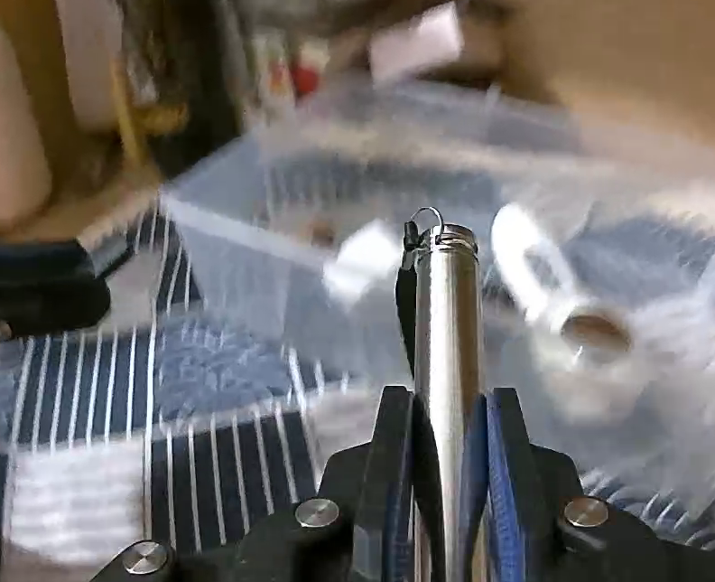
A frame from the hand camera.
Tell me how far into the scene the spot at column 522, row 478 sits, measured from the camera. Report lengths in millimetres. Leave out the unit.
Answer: 84
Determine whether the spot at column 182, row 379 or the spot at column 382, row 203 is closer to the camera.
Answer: spot at column 182, row 379
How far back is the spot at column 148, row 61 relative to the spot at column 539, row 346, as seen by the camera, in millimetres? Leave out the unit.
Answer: 179
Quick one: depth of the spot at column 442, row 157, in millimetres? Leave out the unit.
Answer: 347
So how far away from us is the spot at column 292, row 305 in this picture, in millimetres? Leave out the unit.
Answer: 231
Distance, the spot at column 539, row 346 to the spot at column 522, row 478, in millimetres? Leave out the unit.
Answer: 87
